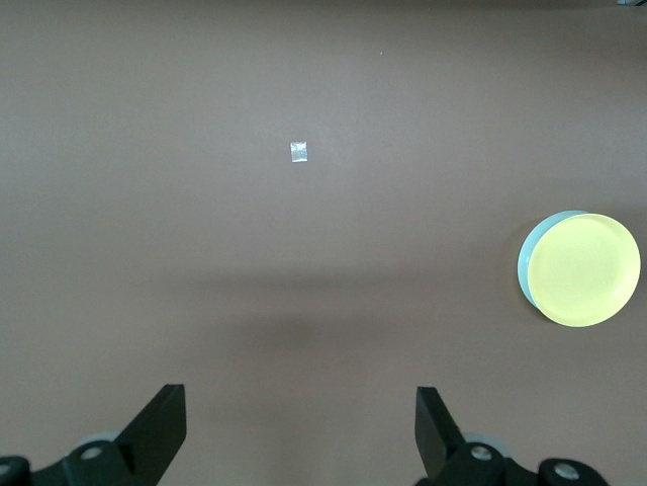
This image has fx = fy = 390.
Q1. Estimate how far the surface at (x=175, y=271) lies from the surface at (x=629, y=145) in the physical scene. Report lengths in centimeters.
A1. 76.3cm

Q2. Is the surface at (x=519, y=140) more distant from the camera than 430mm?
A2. yes

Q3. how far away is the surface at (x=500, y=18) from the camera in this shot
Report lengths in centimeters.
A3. 59.6cm

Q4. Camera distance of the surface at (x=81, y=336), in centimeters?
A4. 64.0cm

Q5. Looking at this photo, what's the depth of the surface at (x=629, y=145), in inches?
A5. 24.8in

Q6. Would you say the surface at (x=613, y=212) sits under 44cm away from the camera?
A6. no

